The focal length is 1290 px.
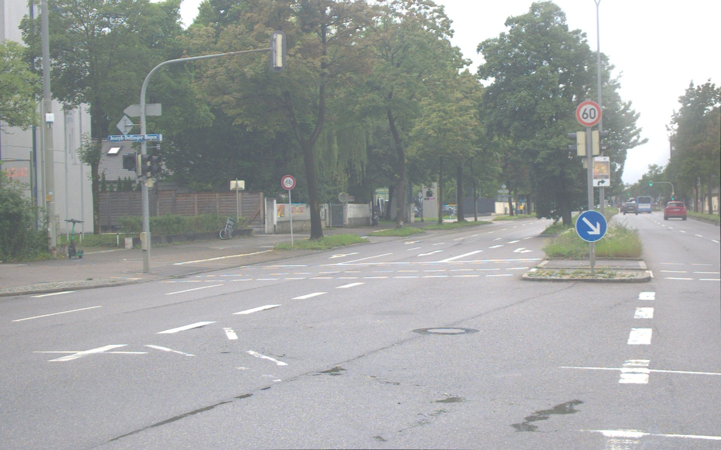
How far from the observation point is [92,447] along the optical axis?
8306mm

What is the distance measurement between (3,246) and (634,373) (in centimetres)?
3241

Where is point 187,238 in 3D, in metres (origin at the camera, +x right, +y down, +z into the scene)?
(-7.19, 0.75, 54.35)

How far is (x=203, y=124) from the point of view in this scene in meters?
60.9

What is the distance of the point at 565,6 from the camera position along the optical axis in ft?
205

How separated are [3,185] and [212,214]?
17404 mm

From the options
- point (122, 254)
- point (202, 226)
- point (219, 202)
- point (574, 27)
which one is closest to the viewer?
point (122, 254)

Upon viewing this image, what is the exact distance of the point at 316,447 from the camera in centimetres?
803

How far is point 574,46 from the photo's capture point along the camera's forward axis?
60857 millimetres

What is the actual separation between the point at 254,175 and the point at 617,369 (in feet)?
212

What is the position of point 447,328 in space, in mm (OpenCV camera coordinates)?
(1087, 1304, 15574)

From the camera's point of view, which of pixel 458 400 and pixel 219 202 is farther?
pixel 219 202

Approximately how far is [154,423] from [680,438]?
3.60 meters

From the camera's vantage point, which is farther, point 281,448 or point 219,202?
point 219,202

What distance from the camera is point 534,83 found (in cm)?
6043

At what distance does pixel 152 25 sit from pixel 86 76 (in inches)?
133

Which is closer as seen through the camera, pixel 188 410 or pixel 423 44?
pixel 188 410

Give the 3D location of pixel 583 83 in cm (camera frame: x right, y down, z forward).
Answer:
(1068, -646, 6102)

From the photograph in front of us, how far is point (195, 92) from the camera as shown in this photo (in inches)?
2360

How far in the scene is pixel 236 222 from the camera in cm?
6237

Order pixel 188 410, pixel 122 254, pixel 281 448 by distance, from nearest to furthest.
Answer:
pixel 281 448 < pixel 188 410 < pixel 122 254

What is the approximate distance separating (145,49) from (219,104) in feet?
33.1

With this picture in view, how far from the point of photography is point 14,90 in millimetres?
30856
